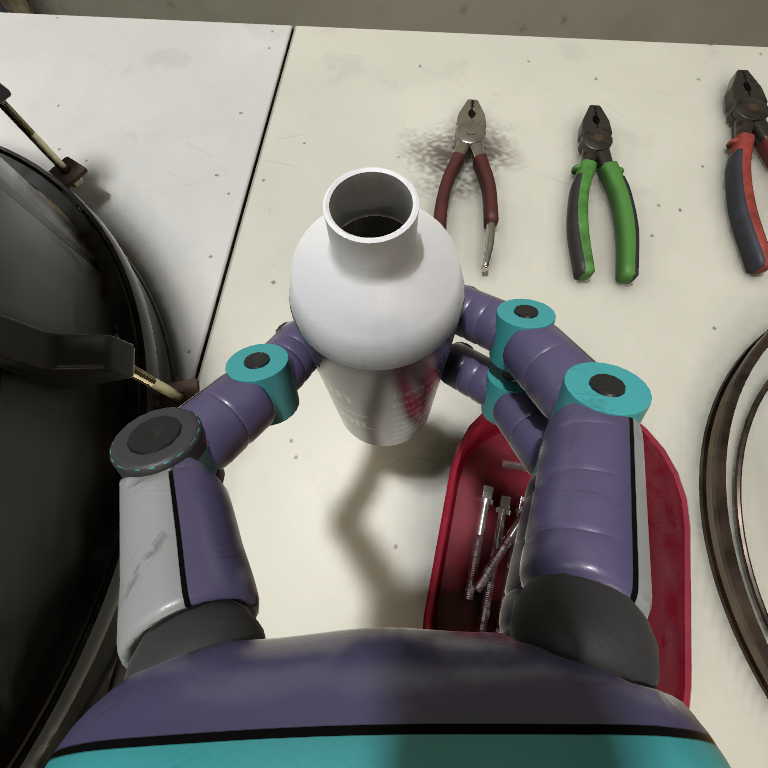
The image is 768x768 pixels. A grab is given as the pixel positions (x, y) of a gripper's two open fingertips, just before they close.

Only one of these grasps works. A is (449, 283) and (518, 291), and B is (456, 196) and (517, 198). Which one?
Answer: B

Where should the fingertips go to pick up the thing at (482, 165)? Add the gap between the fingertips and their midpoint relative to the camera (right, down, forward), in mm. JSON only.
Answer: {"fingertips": [[462, 185], [503, 183]], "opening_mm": 32, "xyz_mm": [78, -158, 312]}

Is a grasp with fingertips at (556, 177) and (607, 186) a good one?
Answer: No

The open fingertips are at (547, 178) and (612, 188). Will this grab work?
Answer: No

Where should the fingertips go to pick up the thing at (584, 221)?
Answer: [[550, 218], [598, 224]]

